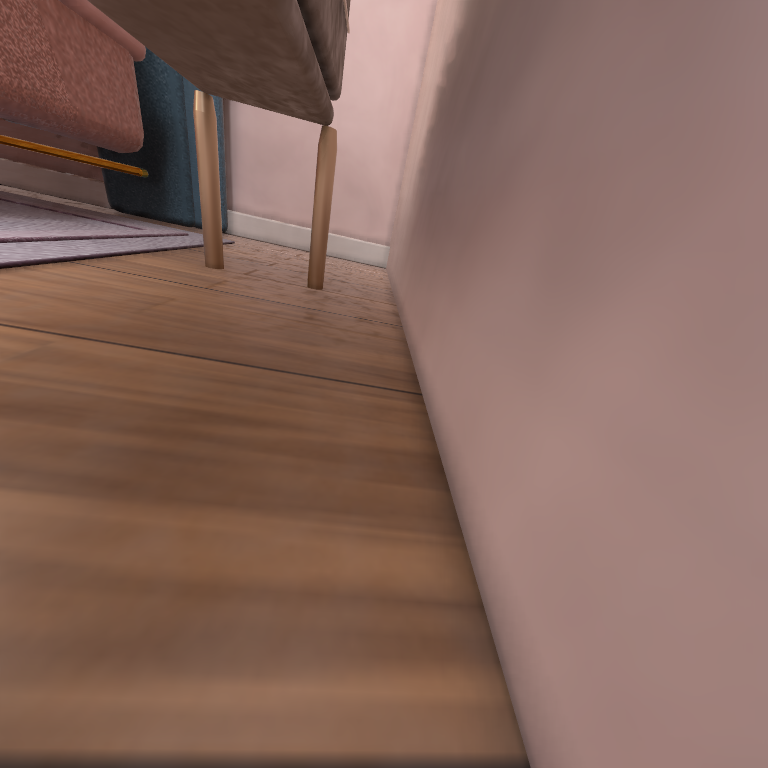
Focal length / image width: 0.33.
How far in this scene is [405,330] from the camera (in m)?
0.718

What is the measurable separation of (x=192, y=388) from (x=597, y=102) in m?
0.437

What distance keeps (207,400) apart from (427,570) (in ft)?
0.959

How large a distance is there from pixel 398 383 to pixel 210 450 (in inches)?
11.14

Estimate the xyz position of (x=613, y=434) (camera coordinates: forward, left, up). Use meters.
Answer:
(0.127, -0.101, -0.022)

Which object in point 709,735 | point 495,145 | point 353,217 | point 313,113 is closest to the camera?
point 709,735

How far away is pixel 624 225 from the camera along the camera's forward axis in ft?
0.458

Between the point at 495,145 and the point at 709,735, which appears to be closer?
the point at 709,735

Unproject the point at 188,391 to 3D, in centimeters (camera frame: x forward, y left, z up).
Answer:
(34.3, 23.2, -0.9)

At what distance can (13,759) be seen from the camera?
0.115 meters

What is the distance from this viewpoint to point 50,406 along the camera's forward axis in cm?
27.9

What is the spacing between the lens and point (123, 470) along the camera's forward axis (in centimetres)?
23.5

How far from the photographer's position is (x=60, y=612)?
0.155 metres

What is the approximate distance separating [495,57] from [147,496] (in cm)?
62.7

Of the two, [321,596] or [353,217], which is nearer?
[321,596]

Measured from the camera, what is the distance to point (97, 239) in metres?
0.879

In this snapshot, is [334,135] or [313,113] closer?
[313,113]

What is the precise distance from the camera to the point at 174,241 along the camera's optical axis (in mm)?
1114

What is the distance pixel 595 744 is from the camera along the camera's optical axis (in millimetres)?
113

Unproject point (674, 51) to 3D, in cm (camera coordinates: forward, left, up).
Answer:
(12.9, -13.0, 14.9)

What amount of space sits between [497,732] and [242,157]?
89.69 inches

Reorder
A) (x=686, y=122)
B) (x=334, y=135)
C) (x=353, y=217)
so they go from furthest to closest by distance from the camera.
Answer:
1. (x=353, y=217)
2. (x=334, y=135)
3. (x=686, y=122)

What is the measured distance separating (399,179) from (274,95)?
1283 millimetres
